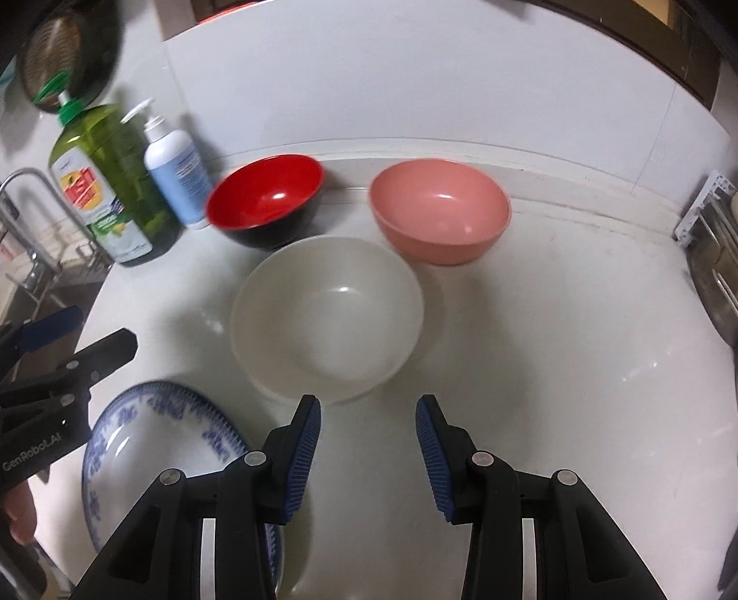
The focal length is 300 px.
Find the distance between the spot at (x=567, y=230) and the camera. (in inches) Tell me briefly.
Depth: 10.8 inches.
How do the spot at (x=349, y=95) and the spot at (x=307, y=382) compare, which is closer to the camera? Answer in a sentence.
The spot at (x=307, y=382) sits closer.
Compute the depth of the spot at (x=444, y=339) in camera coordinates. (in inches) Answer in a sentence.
The depth is 8.4 inches.
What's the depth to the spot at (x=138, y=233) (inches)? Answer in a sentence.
Its depth is about 10.0 inches.
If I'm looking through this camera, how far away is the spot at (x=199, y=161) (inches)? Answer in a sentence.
Its depth is about 10.2 inches.
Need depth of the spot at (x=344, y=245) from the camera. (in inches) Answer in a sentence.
I'd estimate 8.2 inches.
